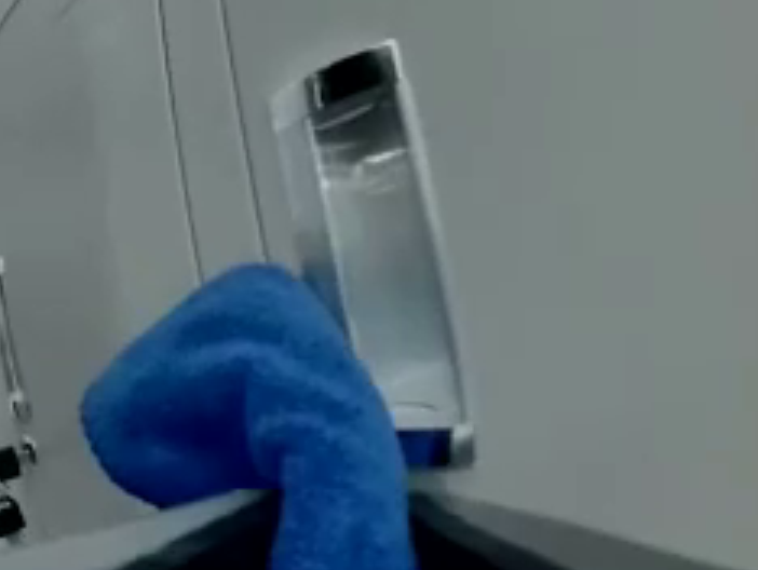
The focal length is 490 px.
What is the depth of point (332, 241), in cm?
13.7
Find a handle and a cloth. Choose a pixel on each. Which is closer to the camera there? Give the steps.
Handle: pixel (380, 241), depth ≈ 12.8 cm
Cloth: pixel (319, 561), depth ≈ 8.3 cm
Compare the depths: 8.3 < 12.8
Closer: cloth
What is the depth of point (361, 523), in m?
0.088
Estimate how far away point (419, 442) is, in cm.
12.5
